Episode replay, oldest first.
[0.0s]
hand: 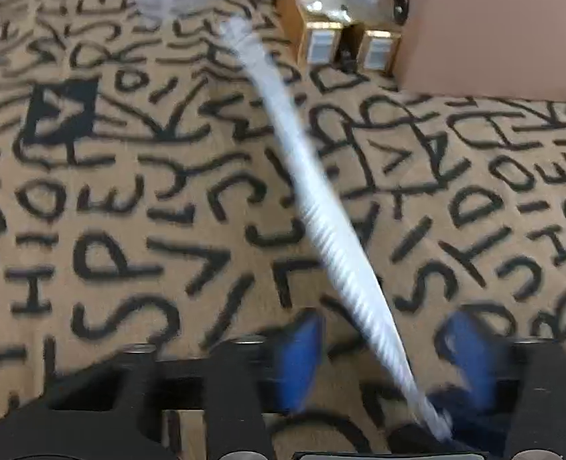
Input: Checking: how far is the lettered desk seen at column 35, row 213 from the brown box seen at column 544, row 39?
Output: 30.5 cm
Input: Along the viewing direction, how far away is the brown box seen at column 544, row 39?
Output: 26.5 cm
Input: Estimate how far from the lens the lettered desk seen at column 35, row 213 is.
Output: 21.7 cm
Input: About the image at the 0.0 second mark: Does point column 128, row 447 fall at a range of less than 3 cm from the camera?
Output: no
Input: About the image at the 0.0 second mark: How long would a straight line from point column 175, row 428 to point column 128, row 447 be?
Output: 9.9 cm
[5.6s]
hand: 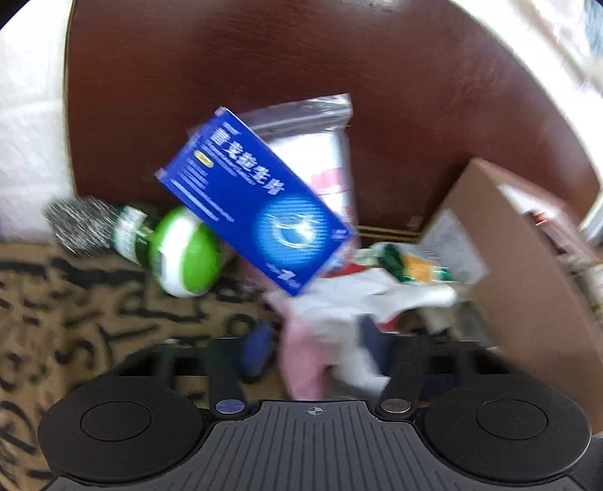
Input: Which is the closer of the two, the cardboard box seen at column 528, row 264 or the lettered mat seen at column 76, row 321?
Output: the lettered mat
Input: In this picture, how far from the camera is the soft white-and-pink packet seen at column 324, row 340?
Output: 15.2 cm
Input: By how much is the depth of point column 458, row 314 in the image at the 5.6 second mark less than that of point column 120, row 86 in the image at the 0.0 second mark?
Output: 8.3 cm
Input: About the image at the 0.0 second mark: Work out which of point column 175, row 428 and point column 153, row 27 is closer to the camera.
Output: point column 175, row 428
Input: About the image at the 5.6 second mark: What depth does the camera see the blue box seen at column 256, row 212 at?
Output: 15.2 cm
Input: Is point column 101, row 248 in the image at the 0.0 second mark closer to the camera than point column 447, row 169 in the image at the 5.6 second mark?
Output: yes
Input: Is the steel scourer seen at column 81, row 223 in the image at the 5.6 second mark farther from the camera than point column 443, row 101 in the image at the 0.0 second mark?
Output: no
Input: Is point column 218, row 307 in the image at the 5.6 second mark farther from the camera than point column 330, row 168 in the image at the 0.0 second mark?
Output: no
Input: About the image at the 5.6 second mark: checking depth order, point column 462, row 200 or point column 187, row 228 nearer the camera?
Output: point column 187, row 228
